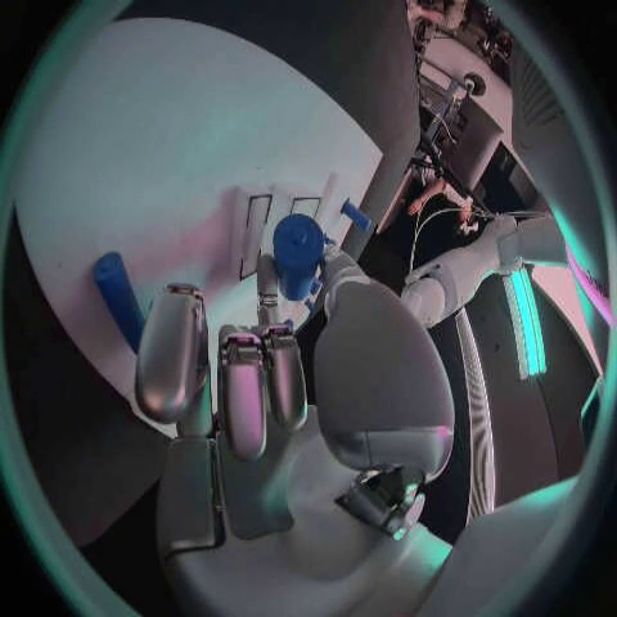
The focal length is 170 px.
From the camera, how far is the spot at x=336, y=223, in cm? 24.3 centimeters
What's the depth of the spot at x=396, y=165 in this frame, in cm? 36.2 centimeters
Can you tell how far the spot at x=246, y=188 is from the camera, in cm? 9.5 centimeters
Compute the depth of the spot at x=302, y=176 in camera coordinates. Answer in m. 0.129 meters
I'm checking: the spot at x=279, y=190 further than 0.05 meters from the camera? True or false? True
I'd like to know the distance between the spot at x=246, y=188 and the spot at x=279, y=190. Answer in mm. 32 millimeters
